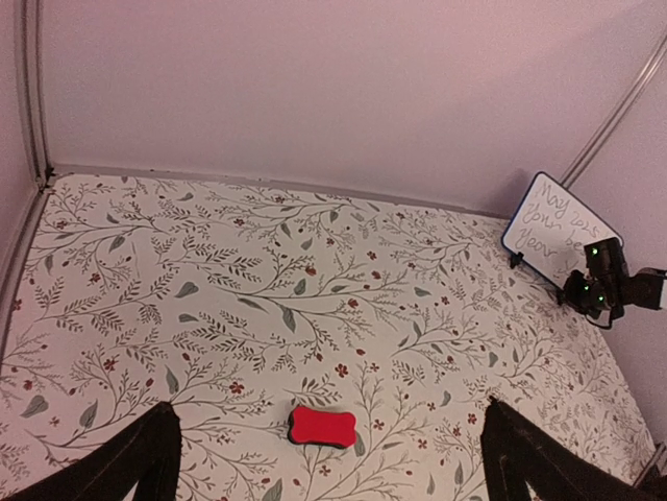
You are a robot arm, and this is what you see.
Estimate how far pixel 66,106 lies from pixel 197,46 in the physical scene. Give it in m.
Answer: 0.22 meters
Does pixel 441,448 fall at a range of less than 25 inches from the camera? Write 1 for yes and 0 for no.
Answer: 1
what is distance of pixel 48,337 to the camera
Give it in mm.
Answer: 292 millimeters
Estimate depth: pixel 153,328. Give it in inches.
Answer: 14 inches
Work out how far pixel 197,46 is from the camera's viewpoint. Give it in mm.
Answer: 406 millimeters
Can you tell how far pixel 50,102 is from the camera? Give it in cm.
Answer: 38 centimeters
